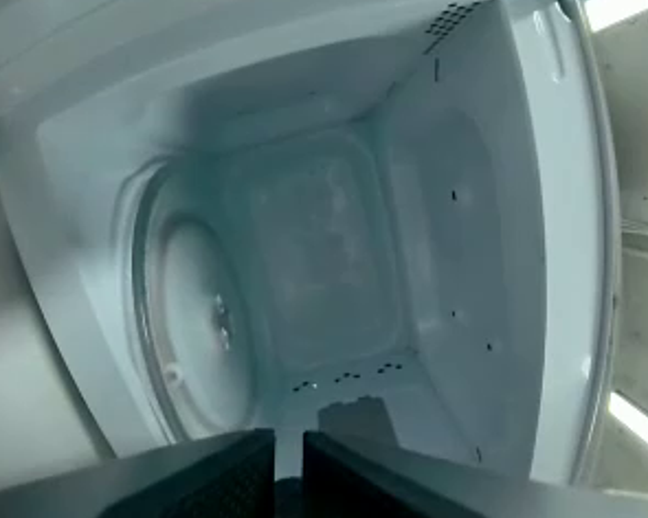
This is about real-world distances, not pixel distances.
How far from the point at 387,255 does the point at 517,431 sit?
237 mm

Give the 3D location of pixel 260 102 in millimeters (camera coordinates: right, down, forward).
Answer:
(-47, -121, 240)

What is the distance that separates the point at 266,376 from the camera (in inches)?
13.09

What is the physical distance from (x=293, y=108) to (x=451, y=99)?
0.159 m

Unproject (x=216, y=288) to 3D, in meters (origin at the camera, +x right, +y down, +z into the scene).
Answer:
(-0.089, 0.024, 0.263)

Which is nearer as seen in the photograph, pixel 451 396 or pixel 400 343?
pixel 451 396

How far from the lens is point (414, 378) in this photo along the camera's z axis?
0.337 m

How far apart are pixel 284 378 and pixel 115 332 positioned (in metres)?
0.280

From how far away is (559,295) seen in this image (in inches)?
4.49

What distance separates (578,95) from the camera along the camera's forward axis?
9.9cm

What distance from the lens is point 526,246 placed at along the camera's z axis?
4.85 inches

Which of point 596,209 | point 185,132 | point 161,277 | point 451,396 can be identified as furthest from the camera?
point 451,396

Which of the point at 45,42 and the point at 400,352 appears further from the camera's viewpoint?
the point at 400,352

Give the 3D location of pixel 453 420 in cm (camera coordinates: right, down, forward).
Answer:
(11.6, 13.9, 26.5)

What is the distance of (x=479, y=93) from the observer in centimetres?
12.7

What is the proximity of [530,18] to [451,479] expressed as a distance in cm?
14.2

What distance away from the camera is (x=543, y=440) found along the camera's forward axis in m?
0.130

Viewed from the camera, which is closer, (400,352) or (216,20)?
(216,20)

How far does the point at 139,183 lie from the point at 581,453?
10.96 inches

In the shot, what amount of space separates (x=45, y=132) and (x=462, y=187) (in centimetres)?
22.1

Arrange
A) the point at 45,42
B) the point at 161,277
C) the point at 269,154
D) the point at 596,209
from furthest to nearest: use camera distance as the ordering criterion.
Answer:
the point at 269,154, the point at 161,277, the point at 596,209, the point at 45,42

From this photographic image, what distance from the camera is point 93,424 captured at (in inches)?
5.20

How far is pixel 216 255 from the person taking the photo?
0.282 meters
